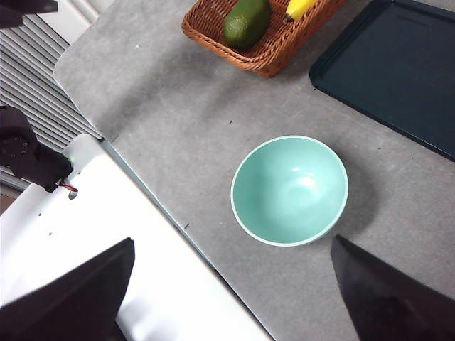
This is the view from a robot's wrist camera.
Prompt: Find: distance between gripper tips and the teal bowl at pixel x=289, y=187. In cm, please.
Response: 25.9

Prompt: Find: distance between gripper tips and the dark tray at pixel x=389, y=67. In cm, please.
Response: 36.0

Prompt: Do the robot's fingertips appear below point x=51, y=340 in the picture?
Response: no

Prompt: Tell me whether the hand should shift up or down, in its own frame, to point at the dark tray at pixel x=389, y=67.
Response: up

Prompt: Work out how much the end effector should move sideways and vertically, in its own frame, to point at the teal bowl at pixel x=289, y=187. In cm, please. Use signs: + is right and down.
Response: (6.6, 8.3)

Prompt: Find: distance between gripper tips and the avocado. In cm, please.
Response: 41.0

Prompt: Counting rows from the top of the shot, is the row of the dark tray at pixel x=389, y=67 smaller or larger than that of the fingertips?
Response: smaller

